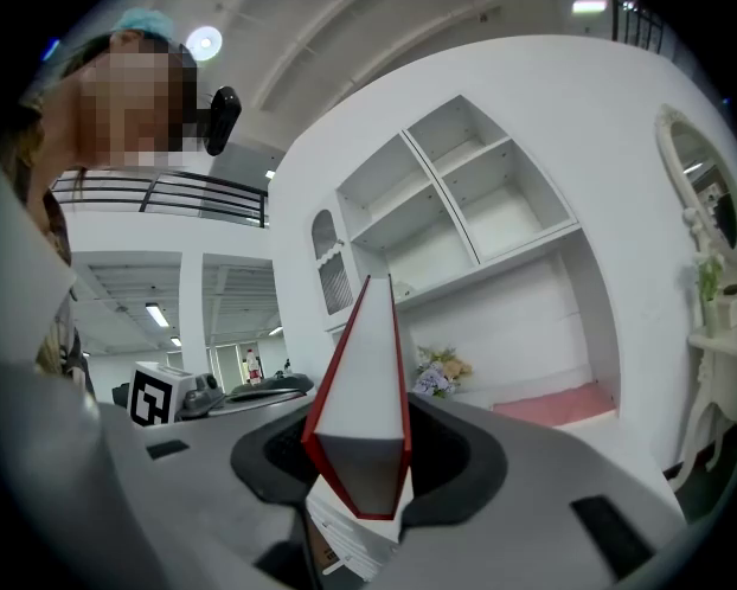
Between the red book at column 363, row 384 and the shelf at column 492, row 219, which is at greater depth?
shelf
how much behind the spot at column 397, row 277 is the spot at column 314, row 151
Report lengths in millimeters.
542
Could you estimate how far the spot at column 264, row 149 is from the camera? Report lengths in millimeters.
2194
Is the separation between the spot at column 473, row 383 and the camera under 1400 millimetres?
Yes.
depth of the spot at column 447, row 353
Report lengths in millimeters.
687
